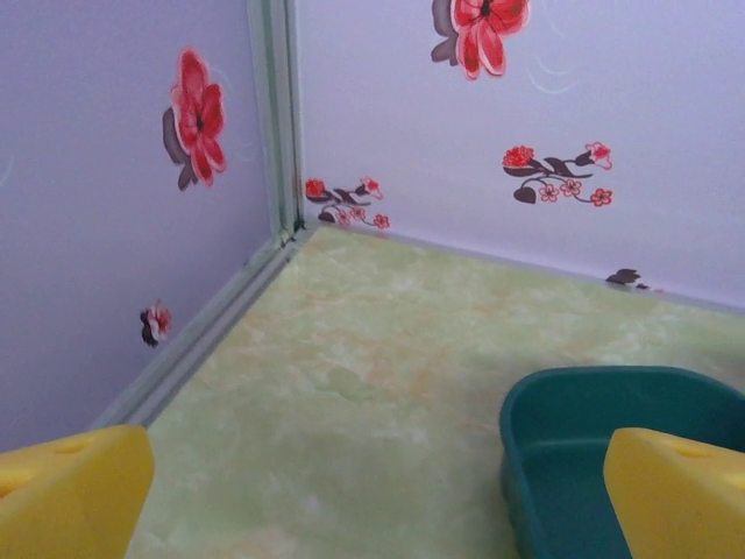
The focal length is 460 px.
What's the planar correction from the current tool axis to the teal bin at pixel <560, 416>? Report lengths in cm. right: 12.1 cm and down: 15.5 cm
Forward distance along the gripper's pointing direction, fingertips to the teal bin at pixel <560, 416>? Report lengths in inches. roughly 6.0 in
